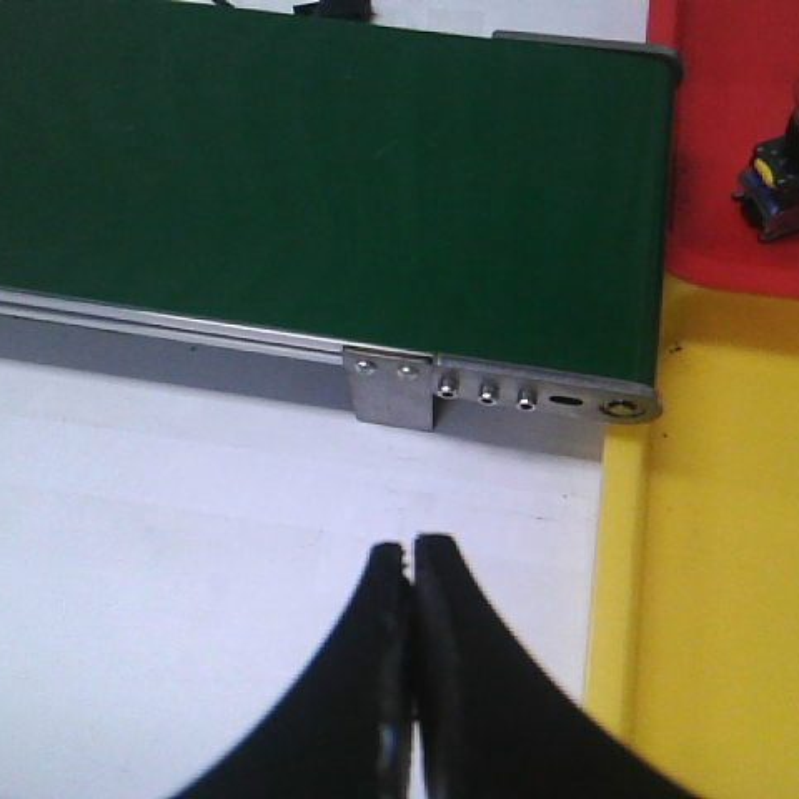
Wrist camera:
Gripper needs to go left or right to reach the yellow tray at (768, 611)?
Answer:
right
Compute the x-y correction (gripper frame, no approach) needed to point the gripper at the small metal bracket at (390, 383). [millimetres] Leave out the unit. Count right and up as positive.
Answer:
(-10, -38)
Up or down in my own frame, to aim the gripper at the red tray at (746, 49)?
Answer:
up
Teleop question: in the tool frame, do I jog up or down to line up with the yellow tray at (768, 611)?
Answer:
down
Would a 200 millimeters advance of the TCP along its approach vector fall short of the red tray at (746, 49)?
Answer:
Yes
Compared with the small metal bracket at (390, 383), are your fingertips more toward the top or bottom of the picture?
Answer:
Bottom
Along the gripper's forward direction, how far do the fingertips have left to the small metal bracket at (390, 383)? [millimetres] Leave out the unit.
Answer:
189
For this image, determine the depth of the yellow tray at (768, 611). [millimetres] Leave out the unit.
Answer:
312
